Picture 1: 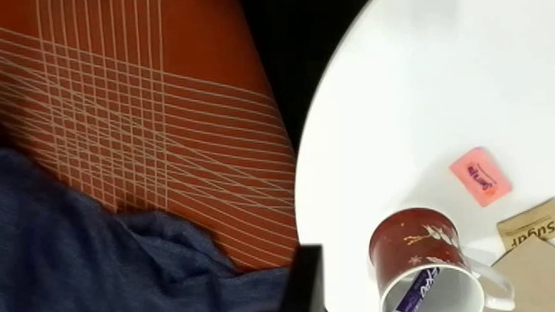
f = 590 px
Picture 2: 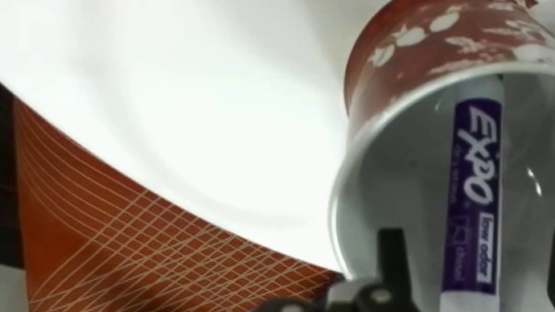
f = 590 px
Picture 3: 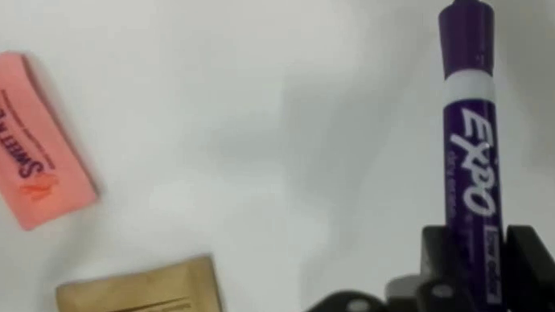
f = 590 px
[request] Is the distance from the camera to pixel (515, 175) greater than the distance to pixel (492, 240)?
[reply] yep
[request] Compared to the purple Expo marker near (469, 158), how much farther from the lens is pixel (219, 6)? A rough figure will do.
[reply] 6 centimetres
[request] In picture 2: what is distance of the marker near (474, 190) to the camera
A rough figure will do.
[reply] 17 centimetres
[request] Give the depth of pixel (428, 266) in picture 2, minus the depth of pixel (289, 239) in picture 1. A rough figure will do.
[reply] -71 centimetres
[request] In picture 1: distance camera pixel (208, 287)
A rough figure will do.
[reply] 90 centimetres
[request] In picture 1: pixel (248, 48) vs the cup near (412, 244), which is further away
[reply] pixel (248, 48)
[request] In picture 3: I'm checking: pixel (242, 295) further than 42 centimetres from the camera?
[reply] nope
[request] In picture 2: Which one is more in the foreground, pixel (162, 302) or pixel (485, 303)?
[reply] pixel (485, 303)
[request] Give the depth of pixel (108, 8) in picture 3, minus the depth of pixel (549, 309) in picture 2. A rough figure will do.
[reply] 5 centimetres
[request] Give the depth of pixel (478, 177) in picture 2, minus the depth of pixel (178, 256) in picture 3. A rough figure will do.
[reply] -7 centimetres
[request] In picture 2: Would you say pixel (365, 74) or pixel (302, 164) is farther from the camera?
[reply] pixel (302, 164)
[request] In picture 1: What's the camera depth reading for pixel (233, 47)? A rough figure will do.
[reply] 81 centimetres
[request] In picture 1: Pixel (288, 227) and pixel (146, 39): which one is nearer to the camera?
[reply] pixel (146, 39)
